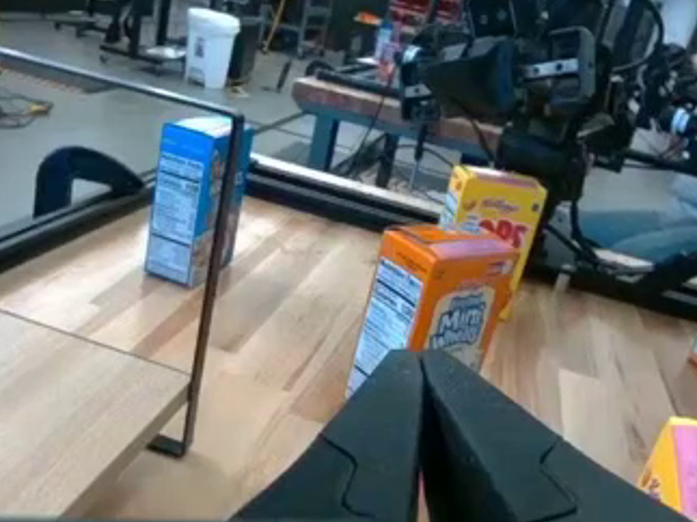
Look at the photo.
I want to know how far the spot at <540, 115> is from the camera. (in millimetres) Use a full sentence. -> Seen from the camera, the spot at <540, 115> lies at a depth of 578 mm.
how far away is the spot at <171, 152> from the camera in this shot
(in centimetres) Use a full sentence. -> The depth of the spot at <171, 152> is 52.0 cm.
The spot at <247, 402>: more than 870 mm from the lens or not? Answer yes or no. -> No
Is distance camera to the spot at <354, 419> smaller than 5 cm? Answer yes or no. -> No
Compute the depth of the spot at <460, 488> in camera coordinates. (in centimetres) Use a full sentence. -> In camera coordinates, the spot at <460, 488> has a depth of 7.9 cm.
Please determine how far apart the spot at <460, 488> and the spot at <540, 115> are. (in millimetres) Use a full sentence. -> Measured point to point, the spot at <460, 488> and the spot at <540, 115> are 541 mm apart.
